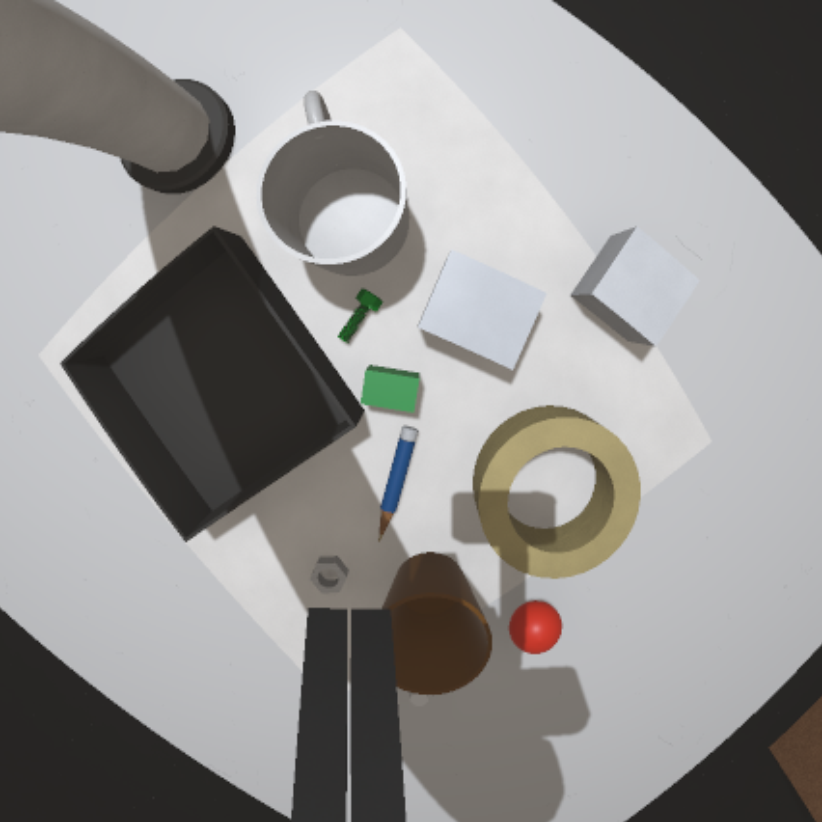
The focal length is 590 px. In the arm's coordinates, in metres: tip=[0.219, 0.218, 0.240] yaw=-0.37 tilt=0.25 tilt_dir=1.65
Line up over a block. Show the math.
Block: pixel (390, 388)
Going straight down, the gripper lands at: (396, 417)
Offset right in the image ~ -0.003 m
Offset up in the image ~ 0.027 m
Image right, in the arm's axes = (cos(yaw), sin(yaw)) = (cos(-0.37), sin(-0.37)) = (0.932, -0.362)
Image up, in the arm's axes = (-sin(yaw), cos(yaw)) = (0.362, 0.932)
Move = offset right * image right + offset up * image up = -0.003 * (0.932, -0.362) + 0.027 * (0.362, 0.932) = (0.007, 0.026) m
Goal = tip + move = (0.219, 0.218) + (0.007, 0.026) = (0.226, 0.244) m
Length of the move = sqrt(0.007**2 + 0.026**2) = 0.027 m
Already lined up (within 0.02 m)? 0.027 >= 0.02, so no
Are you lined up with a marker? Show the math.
Marker: pixel (396, 477)
Going straight down, the gripper lands at: (396, 417)
Offset right in the image ~ 0.001 m
Offset up in the image ~ -0.041 m
Image right, in the arm's axes = (cos(yaw), sin(yaw)) = (cos(-0.37), sin(-0.37)) = (0.932, -0.362)
Image up, in the arm's axes = (-sin(yaw), cos(yaw)) = (0.362, 0.932)
Move = offset right * image right + offset up * image up = 0.001 * (0.932, -0.362) + (-0.041) * (0.362, 0.932) = (-0.014, -0.039) m
Goal = tip + move = (0.219, 0.218) + (-0.014, -0.039) = (0.205, 0.179) m
Length of the move = sqrt((-0.014)**2 + (-0.039)**2) = 0.041 m
Lined up (within 0.02 m)? 0.041 >= 0.02, so no
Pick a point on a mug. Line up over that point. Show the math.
Mug: pixel (334, 195)
Going straight down, the gripper lands at: (396, 417)
Offset right in the image ~ -0.045 m
Offset up in the image ~ 0.161 m
Image right, in the arm's axes = (cos(yaw), sin(yaw)) = (cos(-0.37), sin(-0.37)) = (0.932, -0.362)
Image up, in the arm's axes = (-sin(yaw), cos(yaw)) = (0.362, 0.932)
Move = offset right * image right + offset up * image up = -0.045 * (0.932, -0.362) + 0.161 * (0.362, 0.932) = (0.016, 0.166) m
Goal = tip + move = (0.219, 0.218) + (0.016, 0.166) = (0.235, 0.384) m
Length of the move = sqrt(0.016**2 + 0.166**2) = 0.167 m
Already lined up (within 0.02 m)? 0.167 >= 0.02, so no
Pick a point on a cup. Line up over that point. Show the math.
Cup: pixel (435, 626)
Going straight down, the gripper lands at: (396, 417)
Offset right in the image ~ 0.035 m
Offset up in the image ~ -0.160 m
Image right, in the arm's axes = (cos(yaw), sin(yaw)) = (cos(-0.37), sin(-0.37)) = (0.932, -0.362)
Image up, in the arm's axes = (-sin(yaw), cos(yaw)) = (0.362, 0.932)
Move = offset right * image right + offset up * image up = 0.035 * (0.932, -0.362) + (-0.160) * (0.362, 0.932) = (-0.025, -0.162) m
Goal = tip + move = (0.219, 0.218) + (-0.025, -0.162) = (0.194, 0.056) m
Length of the move = sqrt((-0.025)**2 + (-0.162)**2) = 0.164 m
Already lined up (within 0.02 m)? 0.164 >= 0.02, so no
